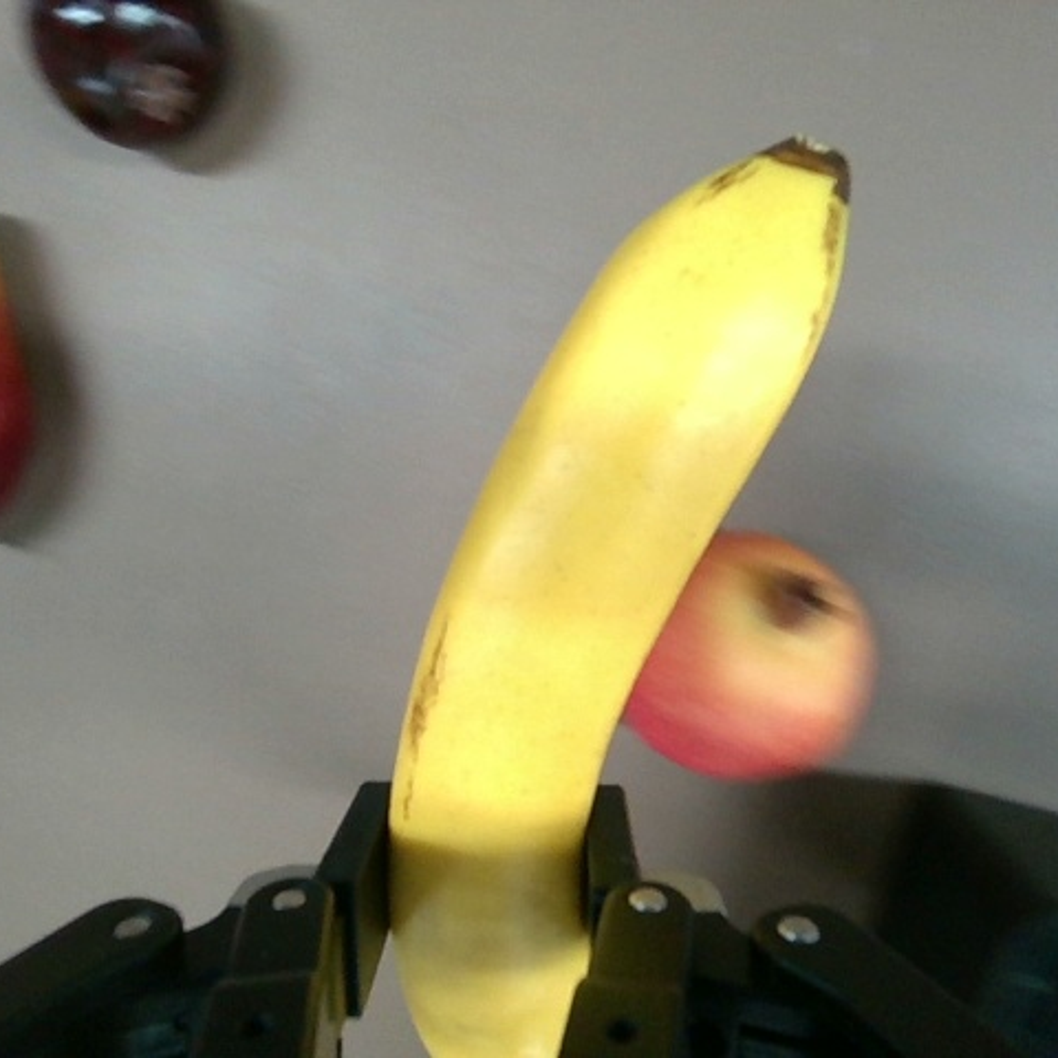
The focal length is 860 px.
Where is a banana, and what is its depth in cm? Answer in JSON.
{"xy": [664, 386], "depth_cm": 11.7}
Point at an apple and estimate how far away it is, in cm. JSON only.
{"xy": [752, 688], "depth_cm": 24.5}
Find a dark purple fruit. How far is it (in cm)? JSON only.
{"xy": [135, 67], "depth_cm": 25.8}
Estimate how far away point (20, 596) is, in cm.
33.9
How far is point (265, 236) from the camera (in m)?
0.309
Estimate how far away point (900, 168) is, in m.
0.287
